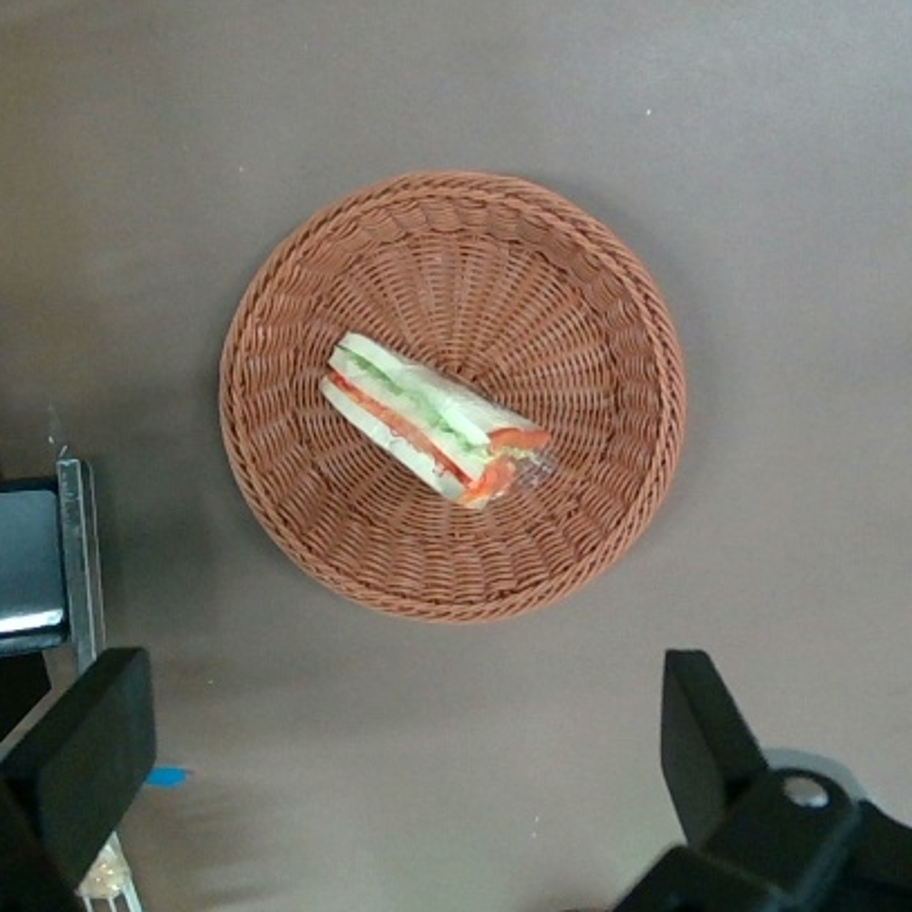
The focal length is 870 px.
Going 63 cm along the direction the fingers point: short of the round reddish-brown basket at x=588, y=285 still? Return a boolean. -> false
Lateral offset, tool tip to the round reddish-brown basket at x=588, y=285? Tell me briefly. -> For the round reddish-brown basket at x=588, y=285: 8.4 cm right.
How far are the tips of the gripper jaws from the sandwich at x=429, y=426? Tell me briefly. -> I'd put it at 33.8 cm.
